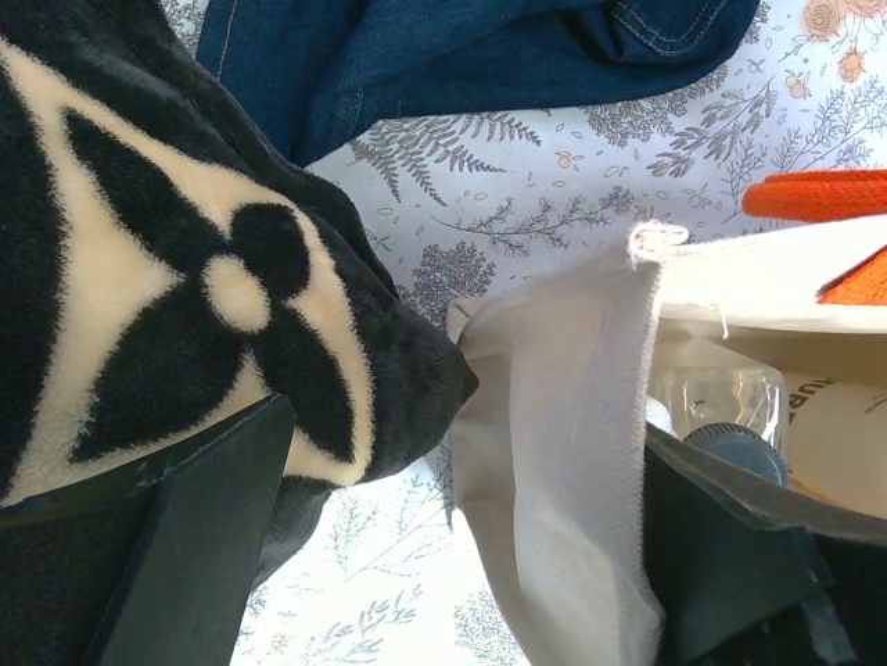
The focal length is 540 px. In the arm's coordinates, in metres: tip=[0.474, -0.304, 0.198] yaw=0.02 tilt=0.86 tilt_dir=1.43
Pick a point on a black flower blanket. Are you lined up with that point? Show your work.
Black flower blanket: pixel (189, 278)
Going straight down, the gripper lands at: (409, 384)
Offset right in the picture: about -0.066 m
Offset up in the picture: about 0.035 m
Picture right, in the arm's axes = (cos(yaw), sin(yaw)) = (cos(0.02), sin(0.02)) = (1.000, 0.020)
Picture up, in the arm's axes = (-sin(yaw), cos(yaw)) = (-0.020, 1.000)
Move = offset right * picture right + offset up * picture up = -0.066 * (1.000, 0.020) + 0.035 * (-0.020, 1.000) = (-0.067, 0.034) m
New position = tip + move = (0.474, -0.304) + (-0.067, 0.034) = (0.407, -0.270) m
Distance to move = sqrt((-0.067)^2 + 0.034^2) = 0.075 m
Lined up (within 0.02 m)? 0.075 >= 0.02, so no
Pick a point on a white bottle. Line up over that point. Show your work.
White bottle: pixel (836, 451)
Going straight down, the gripper lands at: (409, 384)
Offset right in the picture: about 0.234 m
Offset up in the picture: about -0.045 m
Picture right, in the arm's axes = (cos(yaw), sin(yaw)) = (cos(0.02), sin(0.02)) = (1.000, 0.020)
Picture up, in the arm's axes = (-sin(yaw), cos(yaw)) = (-0.020, 1.000)
Move = offset right * picture right + offset up * picture up = 0.234 * (1.000, 0.020) + (-0.045) * (-0.020, 1.000) = (0.235, -0.040) m
New position = tip + move = (0.474, -0.304) + (0.235, -0.040) = (0.709, -0.344) m
Distance to move = sqrt(0.235^2 + (-0.040)^2) = 0.238 m
Lined up before the move (within 0.02 m)? 0.238 >= 0.02, so no
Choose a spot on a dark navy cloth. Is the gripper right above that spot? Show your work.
Dark navy cloth: pixel (362, 52)
Going straight down, the gripper lands at: (409, 384)
Offset right in the picture: about -0.017 m
Offset up in the picture: about 0.146 m
Picture right, in the arm's axes = (cos(yaw), sin(yaw)) = (cos(0.02), sin(0.02)) = (1.000, 0.020)
Picture up, in the arm's axes = (-sin(yaw), cos(yaw)) = (-0.020, 1.000)
Move = offset right * picture right + offset up * picture up = -0.017 * (1.000, 0.020) + 0.146 * (-0.020, 1.000) = (-0.020, 0.146) m
New position = tip + move = (0.474, -0.304) + (-0.020, 0.146) = (0.454, -0.158) m
Distance to move = sqrt((-0.020)^2 + 0.146^2) = 0.147 m
Lined up (within 0.02 m)? 0.147 >= 0.02, so no
